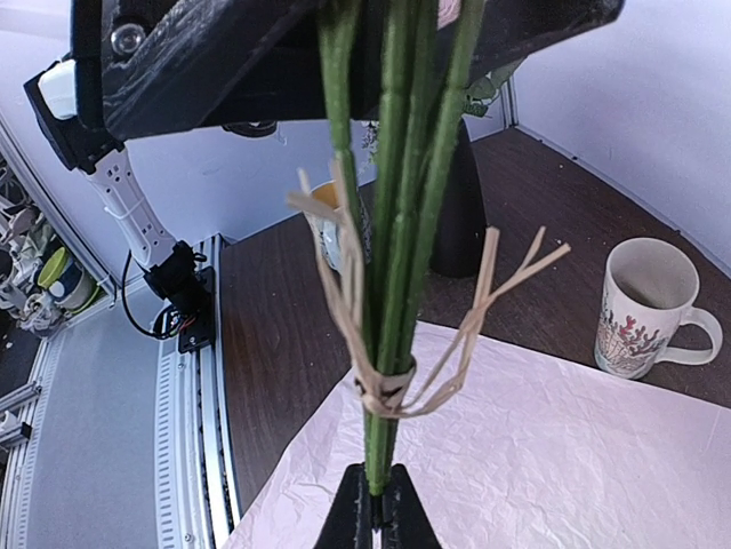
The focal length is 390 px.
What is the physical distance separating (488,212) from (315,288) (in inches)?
12.05

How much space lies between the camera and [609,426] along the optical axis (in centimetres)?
32.6

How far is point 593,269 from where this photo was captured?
473 millimetres

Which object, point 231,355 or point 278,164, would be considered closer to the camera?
point 231,355

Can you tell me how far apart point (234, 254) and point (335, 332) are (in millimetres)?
324

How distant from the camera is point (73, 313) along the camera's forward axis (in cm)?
75.3

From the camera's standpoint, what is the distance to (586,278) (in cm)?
46.6

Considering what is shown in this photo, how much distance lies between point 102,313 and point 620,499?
97.4 cm

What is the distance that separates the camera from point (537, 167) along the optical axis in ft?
2.199

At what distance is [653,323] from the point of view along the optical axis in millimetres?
269

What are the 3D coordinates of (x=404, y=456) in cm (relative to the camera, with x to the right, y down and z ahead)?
(3.4, 19.0, 36.6)

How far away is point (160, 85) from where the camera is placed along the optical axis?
0.173 feet

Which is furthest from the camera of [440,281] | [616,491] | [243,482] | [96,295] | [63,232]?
[96,295]

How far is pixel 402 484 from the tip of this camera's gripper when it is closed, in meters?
0.017

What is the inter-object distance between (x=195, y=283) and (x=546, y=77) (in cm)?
76.3

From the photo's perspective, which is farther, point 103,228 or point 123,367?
point 103,228

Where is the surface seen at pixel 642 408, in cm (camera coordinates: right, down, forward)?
(28.7, 14.5, 32.3)

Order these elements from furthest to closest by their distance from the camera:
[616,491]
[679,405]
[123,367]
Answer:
[123,367]
[679,405]
[616,491]

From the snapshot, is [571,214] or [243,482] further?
[571,214]

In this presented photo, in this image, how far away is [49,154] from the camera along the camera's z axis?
1.839 ft

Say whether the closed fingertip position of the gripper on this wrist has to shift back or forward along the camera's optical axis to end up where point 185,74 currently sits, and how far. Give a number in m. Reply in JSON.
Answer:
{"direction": "back", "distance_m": 0.043}

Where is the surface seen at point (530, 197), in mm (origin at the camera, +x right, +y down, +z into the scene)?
(271, -126, 615)

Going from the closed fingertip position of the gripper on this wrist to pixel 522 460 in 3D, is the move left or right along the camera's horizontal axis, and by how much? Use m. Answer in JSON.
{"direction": "right", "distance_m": 0.148}

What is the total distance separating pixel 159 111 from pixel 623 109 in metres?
0.673

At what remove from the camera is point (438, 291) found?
1.733ft

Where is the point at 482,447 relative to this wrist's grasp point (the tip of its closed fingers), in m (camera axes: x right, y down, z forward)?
(0.111, 0.124, 0.264)

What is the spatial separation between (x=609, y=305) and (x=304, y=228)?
55.3cm
